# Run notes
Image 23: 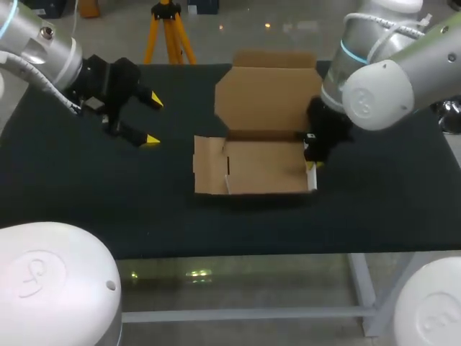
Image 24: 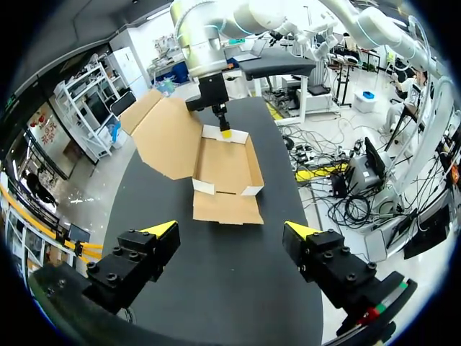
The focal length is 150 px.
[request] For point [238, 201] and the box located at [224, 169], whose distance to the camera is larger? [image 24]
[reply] box located at [224, 169]
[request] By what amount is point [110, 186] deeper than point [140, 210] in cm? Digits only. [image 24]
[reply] 133.1
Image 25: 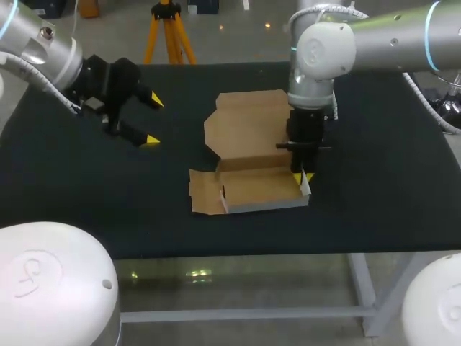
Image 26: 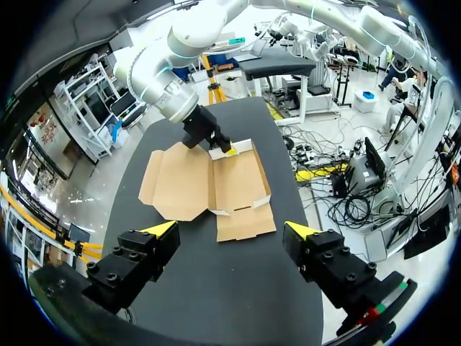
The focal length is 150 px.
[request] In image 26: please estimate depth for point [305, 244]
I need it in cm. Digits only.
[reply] 7.5
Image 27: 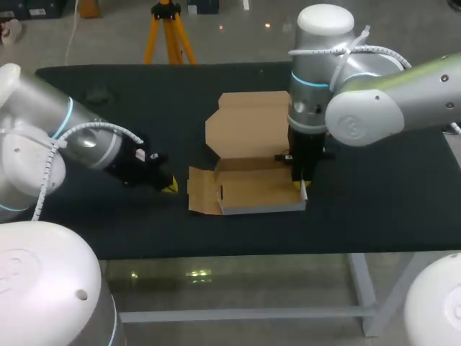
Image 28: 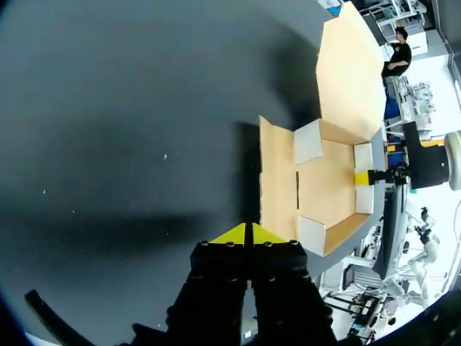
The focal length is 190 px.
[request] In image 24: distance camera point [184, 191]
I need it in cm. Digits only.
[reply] 44.2
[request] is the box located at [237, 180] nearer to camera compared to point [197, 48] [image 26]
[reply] No
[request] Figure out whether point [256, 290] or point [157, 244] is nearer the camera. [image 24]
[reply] point [157, 244]
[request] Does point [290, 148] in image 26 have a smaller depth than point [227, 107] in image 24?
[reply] No
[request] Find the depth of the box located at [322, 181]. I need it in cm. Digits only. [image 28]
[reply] 23.3
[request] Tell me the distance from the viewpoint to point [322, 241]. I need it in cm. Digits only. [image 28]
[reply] 16.5
